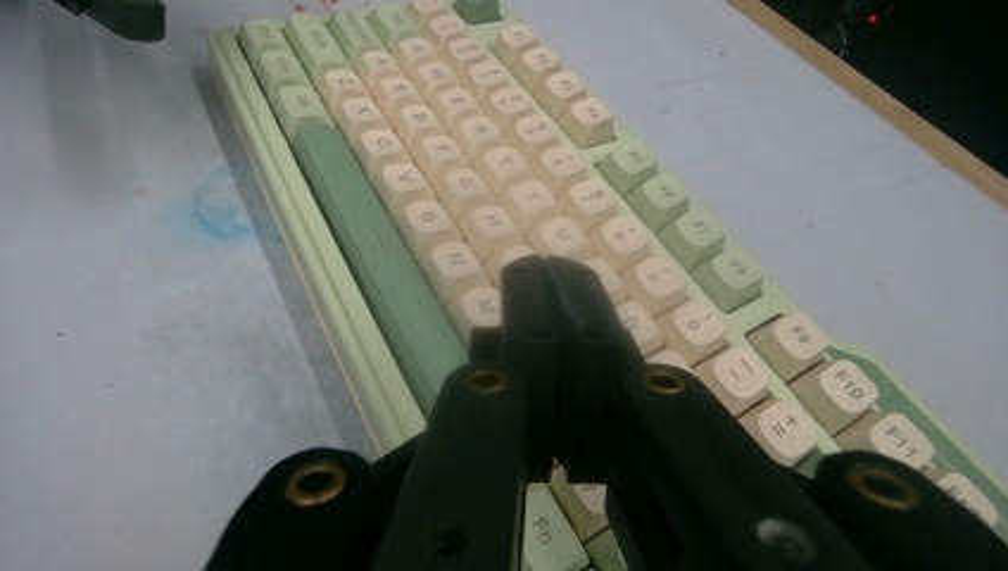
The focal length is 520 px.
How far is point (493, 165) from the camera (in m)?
0.187
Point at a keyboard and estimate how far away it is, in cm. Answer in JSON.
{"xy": [450, 162], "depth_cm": 18.5}
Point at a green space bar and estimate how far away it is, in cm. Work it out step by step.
Location: (421, 339)
Endpoints: (355, 275), (404, 250)
Size in pixels = √((404 − 355)² + (275 − 250)²) = 55 px
Real size ≈ 1.6 cm
Distance = focal length × real size / size in pixels = 520 × 1.6 / 55 = 15.1 cm
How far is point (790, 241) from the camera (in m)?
0.250
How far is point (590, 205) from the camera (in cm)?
18.0
